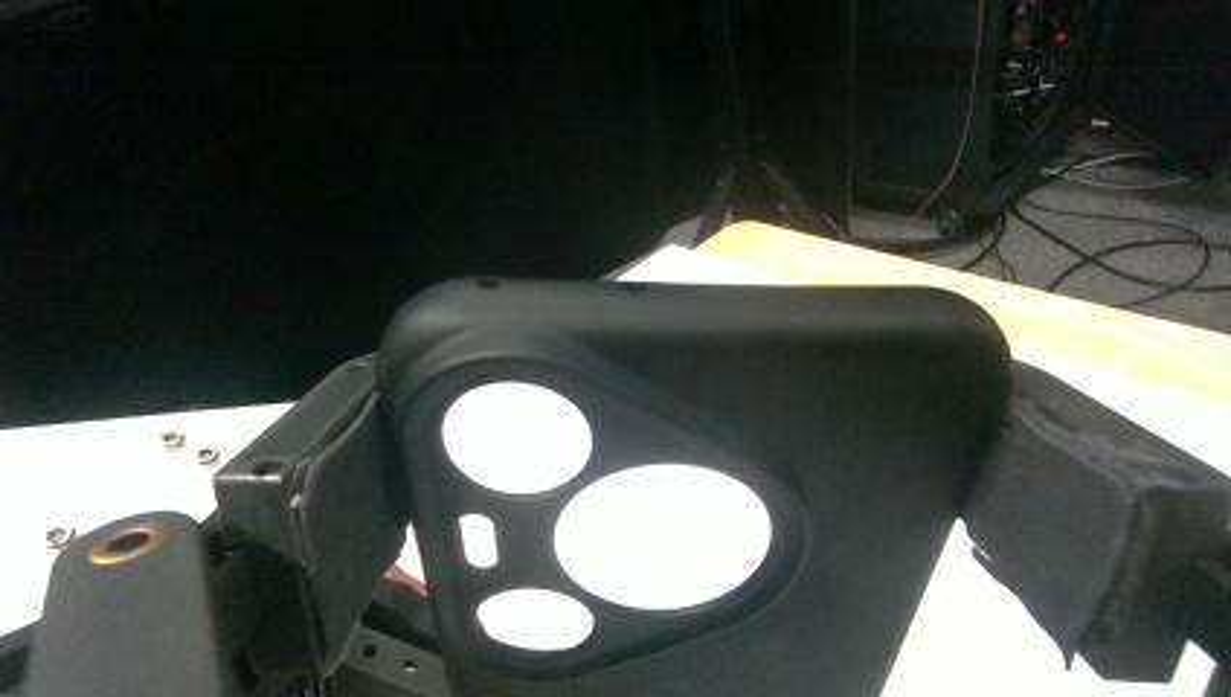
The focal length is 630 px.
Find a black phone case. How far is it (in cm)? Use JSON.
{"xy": [698, 480], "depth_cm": 8.1}
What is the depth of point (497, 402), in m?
0.075
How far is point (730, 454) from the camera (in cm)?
7.9
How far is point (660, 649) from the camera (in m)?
0.093
